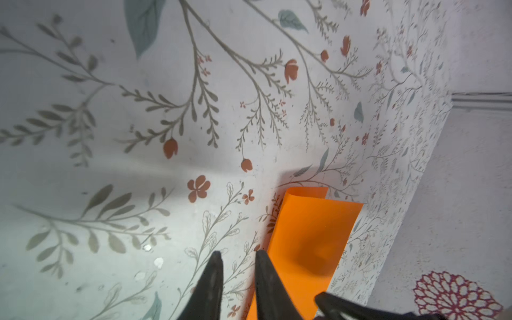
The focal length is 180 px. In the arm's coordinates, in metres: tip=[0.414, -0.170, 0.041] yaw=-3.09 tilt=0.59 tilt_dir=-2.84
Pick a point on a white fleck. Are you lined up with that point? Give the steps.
White fleck: pixel (159, 261)
Going straight down, the gripper lands at: (206, 218)
Gap right in the picture: about -0.034 m
Gap up in the picture: about -0.017 m
Picture right, in the arm's axes = (cos(yaw), sin(yaw)) = (cos(-3.09), sin(-3.09)) = (-0.999, -0.052)
Picture up, in the arm's axes = (-sin(yaw), cos(yaw)) = (0.052, -0.999)
Move = gap right * picture right + gap up * picture up = -0.034 * (-0.999, -0.052) + (-0.017) * (0.052, -0.999) = (0.033, 0.019) m
New position = tip + move = (0.414, -0.170) + (0.033, 0.019) = (0.447, -0.151) m
Distance to move = sqrt(0.033^2 + 0.019^2) = 0.038 m
Lined up (within 0.02 m)? 0.038 >= 0.02, so no
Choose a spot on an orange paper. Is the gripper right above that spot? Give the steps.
Orange paper: pixel (315, 222)
Going straight down, the gripper lands at: (206, 218)
Gap right in the picture: about 0.100 m
Gap up in the picture: about -0.032 m
Picture right, in the arm's axes = (cos(yaw), sin(yaw)) = (cos(-3.09), sin(-3.09)) = (-0.999, -0.052)
Picture up, in the arm's axes = (-sin(yaw), cos(yaw)) = (0.052, -0.999)
Move = gap right * picture right + gap up * picture up = 0.100 * (-0.999, -0.052) + (-0.032) * (0.052, -0.999) = (-0.102, 0.027) m
New position = tip + move = (0.414, -0.170) + (-0.102, 0.027) = (0.312, -0.143) m
Distance to move = sqrt((-0.102)^2 + 0.027^2) = 0.106 m
Lined up (within 0.02 m)? 0.106 >= 0.02, so no
